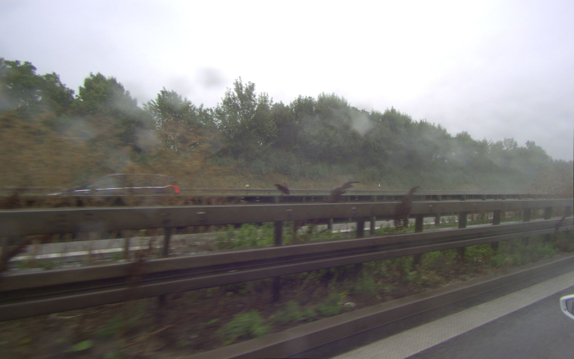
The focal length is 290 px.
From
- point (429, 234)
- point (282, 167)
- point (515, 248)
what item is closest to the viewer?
point (429, 234)

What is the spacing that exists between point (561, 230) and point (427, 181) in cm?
3643

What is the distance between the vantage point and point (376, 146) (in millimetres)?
41396

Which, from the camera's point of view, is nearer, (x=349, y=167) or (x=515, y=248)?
(x=515, y=248)

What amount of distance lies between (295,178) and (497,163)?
166ft

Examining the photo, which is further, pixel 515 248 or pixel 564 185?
pixel 564 185

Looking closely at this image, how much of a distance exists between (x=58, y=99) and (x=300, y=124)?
97.8 ft

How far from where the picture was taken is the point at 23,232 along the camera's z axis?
2.19 metres

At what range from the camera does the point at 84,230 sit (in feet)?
7.87

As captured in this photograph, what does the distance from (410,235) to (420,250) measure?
327mm

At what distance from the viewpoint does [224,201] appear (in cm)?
349

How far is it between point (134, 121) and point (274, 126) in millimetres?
14682

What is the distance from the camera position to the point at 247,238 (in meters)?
4.66

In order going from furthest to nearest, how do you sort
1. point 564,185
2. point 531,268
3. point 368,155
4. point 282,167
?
1. point 368,155
2. point 282,167
3. point 564,185
4. point 531,268

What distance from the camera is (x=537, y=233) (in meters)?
7.08

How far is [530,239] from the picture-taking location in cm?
716

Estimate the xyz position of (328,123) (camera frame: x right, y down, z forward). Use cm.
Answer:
(496, -701, 3697)

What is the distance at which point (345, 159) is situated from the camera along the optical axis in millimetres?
39112

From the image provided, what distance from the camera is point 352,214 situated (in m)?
3.91

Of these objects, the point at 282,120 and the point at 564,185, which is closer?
the point at 564,185

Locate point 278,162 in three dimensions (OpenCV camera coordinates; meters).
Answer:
(-1.12, -1.99, 32.03)

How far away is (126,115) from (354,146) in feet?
84.6

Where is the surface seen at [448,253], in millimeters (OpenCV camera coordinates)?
(3062, 1322, 5651)
